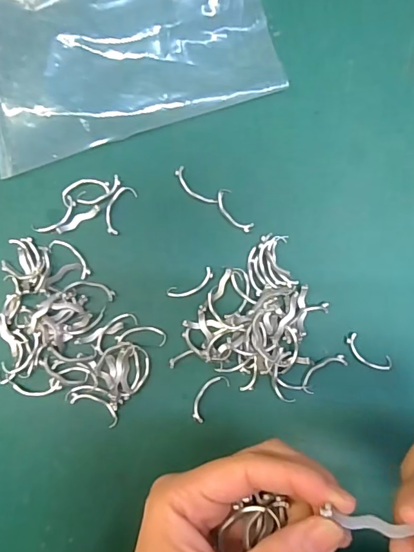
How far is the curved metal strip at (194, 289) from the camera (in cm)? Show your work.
Edges: (168, 296), (212, 270)
Physical span: about 3.3 cm
Span in the image = sqrt((212 - 168)^2 + (296 - 270)^2) = 51 px
Focal length: about 460 px
Distance = focal length * physical span / span in the image = 460 * 3.3 / 51 = 29.8 cm
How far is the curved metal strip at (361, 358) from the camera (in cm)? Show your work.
Edges: (345, 338), (388, 371)
Physical span: about 3.5 cm
Span in the image = sqrt((388 - 345)^2 + (371 - 338)^2) = 54 px
Distance = focal length * physical span / span in the image = 460 * 3.5 / 54 = 29.8 cm
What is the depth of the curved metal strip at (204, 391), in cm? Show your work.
Edges: (219, 375), (193, 419)
Physical span: about 3.3 cm
Span in the image = sqrt((219 - 193)^2 + (419 - 375)^2) = 51 px
Distance = focal length * physical span / span in the image = 460 * 3.3 / 51 = 29.8 cm
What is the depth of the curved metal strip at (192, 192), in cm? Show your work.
Edges: (176, 169), (213, 205)
Physical span: about 3.4 cm
Span in the image = sqrt((213 - 176)^2 + (205 - 169)^2) = 52 px
Distance = focal length * physical span / span in the image = 460 * 3.4 / 52 = 30.1 cm
